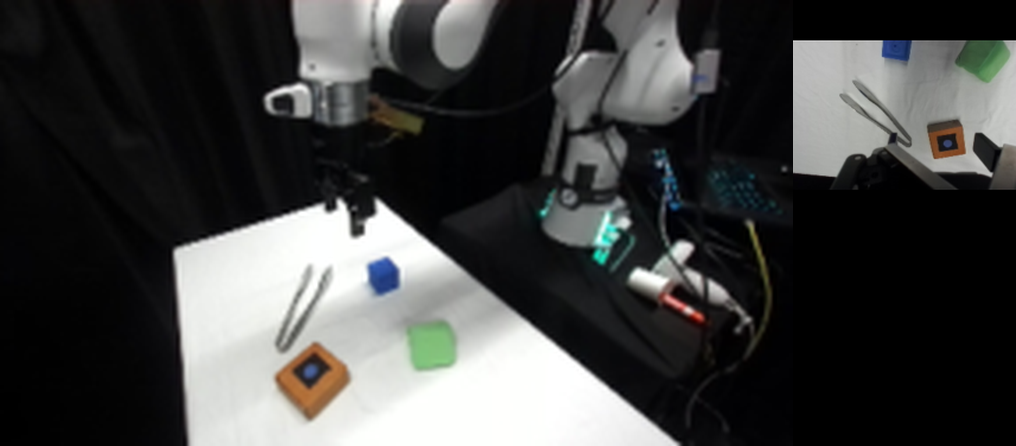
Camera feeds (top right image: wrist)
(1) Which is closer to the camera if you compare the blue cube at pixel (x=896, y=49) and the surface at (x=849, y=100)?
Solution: The blue cube at pixel (x=896, y=49).
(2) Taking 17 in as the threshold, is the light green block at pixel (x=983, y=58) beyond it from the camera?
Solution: No.
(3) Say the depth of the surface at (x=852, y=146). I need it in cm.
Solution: Roughly 43.7 cm from the viewpoint.
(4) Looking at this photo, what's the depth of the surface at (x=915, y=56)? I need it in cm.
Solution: It's roughly 34.6 cm from the lens.
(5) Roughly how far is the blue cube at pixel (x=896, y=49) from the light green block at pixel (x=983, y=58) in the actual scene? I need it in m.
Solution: Just about 0.183 m.
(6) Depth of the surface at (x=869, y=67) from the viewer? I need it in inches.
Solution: It's 14.2 in away.
